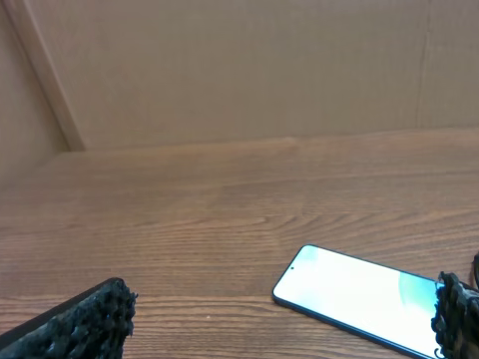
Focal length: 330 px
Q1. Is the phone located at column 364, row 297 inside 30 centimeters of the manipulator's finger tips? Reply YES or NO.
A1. YES

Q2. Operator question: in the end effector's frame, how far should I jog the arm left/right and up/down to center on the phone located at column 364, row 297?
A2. right by 6.8 centimeters, down by 14.3 centimeters

